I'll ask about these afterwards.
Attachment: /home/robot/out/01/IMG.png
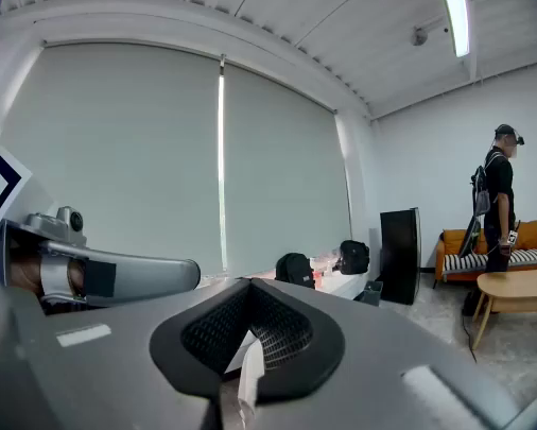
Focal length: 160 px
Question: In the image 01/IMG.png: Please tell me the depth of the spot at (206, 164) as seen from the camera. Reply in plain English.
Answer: 1.006 metres or so.

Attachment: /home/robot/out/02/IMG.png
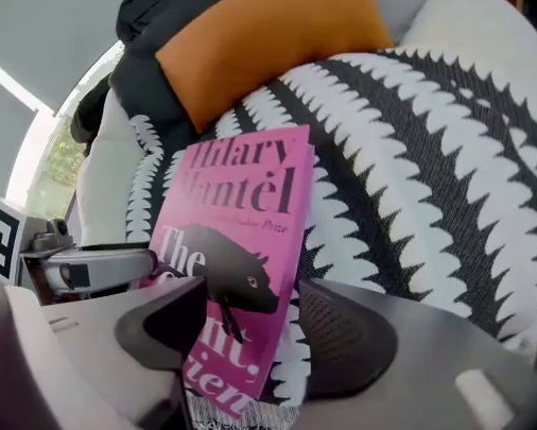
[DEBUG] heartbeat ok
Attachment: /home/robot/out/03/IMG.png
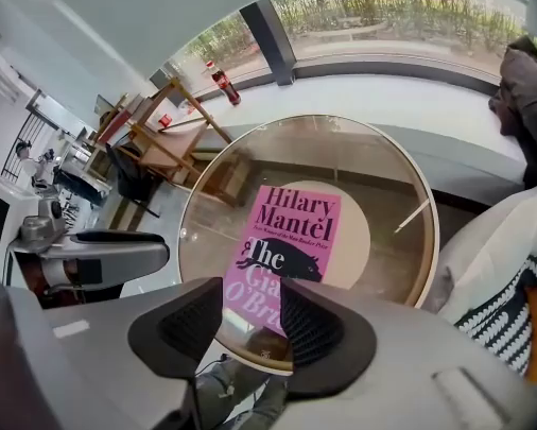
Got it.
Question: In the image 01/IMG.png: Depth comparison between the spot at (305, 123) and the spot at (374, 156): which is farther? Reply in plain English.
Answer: The spot at (374, 156) is the more distant one.

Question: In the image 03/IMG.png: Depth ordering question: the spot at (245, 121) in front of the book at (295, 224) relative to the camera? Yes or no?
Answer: No.

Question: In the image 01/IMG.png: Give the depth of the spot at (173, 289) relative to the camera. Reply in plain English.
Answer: That's 0.091 metres.

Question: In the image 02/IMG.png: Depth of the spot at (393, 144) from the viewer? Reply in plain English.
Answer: The depth is 0.094 metres.

